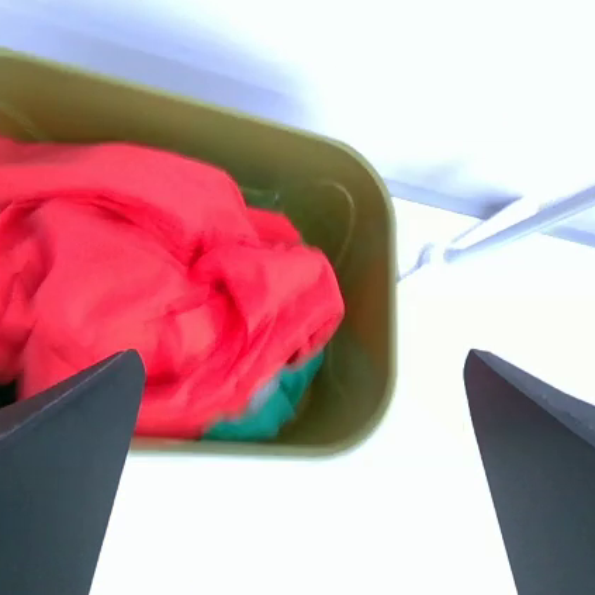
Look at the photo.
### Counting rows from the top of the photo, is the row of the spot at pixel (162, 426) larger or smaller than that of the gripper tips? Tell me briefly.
The row number is larger for the spot at pixel (162, 426).

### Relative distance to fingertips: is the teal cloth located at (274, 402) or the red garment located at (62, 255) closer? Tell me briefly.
The red garment sits closer.

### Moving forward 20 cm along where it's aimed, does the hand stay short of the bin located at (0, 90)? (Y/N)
Y.

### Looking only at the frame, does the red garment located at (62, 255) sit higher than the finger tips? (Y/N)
Y.

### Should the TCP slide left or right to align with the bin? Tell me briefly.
Confirmed: left.

